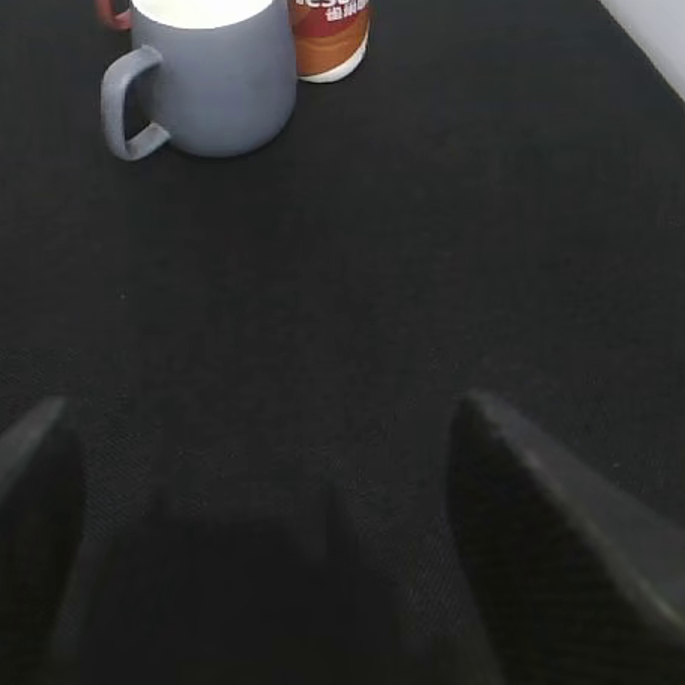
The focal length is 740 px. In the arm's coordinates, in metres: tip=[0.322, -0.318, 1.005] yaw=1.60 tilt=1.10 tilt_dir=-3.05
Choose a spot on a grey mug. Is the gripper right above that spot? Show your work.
Grey mug: at (205, 62)
Going straight down, the gripper lands at: (308, 637)
Gap right in the picture ≈ -0.028 m
Gap up in the picture ≈ 0.200 m
Picture right, in the arm's axes = (cos(yaw), sin(yaw)) = (cos(1.60), sin(1.60)) = (-0.029, 1.000)
Picture up, in the arm's axes = (-sin(yaw), cos(yaw)) = (-1.000, -0.029)
Move = gap right × picture right + gap up × picture up = -0.028 × (-0.029, 1.000) + 0.200 × (-1.000, -0.029) = (-0.199, -0.034) m
Goal = tip + move = (0.322, -0.318) + (-0.199, -0.034) = (0.123, -0.352) m
Distance to move = √((-0.199)² + (-0.034)²) = 0.202 m
Lined up (within 0.02 m)? 0.202 ≥ 0.02, so no
